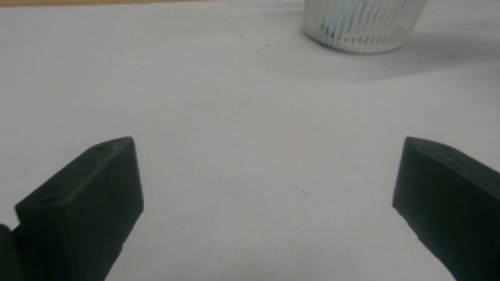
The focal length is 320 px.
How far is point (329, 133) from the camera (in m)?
0.237
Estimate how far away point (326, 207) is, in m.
0.187
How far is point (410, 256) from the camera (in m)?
0.170
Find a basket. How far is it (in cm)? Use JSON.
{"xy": [362, 25], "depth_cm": 31.4}
